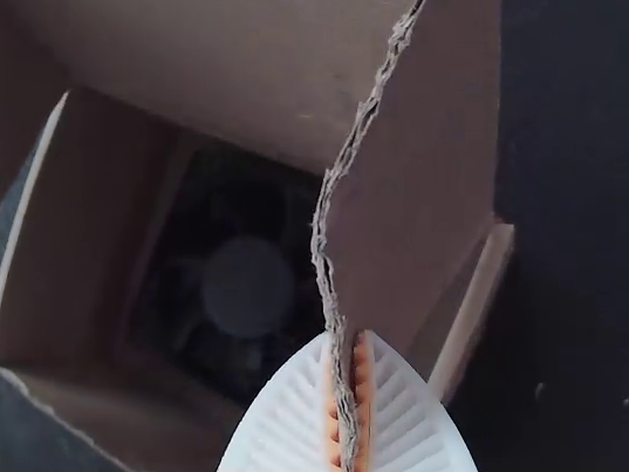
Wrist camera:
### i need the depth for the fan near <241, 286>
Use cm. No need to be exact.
26

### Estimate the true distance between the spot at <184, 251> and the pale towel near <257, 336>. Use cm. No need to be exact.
Pale towel not found

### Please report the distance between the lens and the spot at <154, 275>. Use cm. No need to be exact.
27

